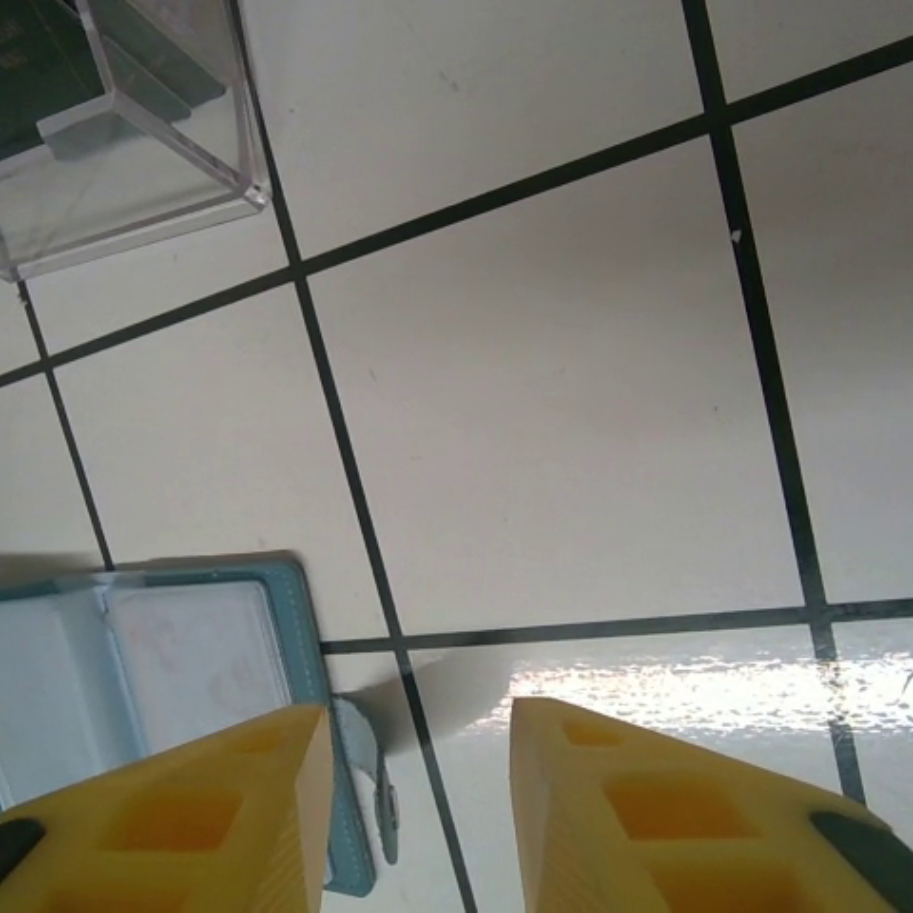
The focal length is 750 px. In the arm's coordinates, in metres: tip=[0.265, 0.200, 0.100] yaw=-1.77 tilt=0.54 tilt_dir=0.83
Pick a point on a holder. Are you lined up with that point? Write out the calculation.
Holder: pixel (118, 685)
Spot straight below the gripper: (594, 546)
Error right in the image ≈ -0.148 m
Error up in the image ≈ -0.062 m
Image right, in the arm's axes = (cos(yaw), sin(yaw)) = (cos(-1.77), sin(-1.77)) = (-0.198, -0.980)
Image up, in the arm's axes = (-sin(yaw), cos(yaw)) = (0.980, -0.198)
Move = error right · image right + error up · image up = -0.148 · (-0.198, -0.980) + (-0.062) · (0.980, -0.198) = (-0.031, 0.157) m
Goal = tip + move = (0.265, 0.200) + (-0.031, 0.157) = (0.234, 0.357) m
Length of the move = √((-0.031)² + 0.157²) = 0.160 m
Lined up (within 0.02 m)? 0.160 ≥ 0.02, so no
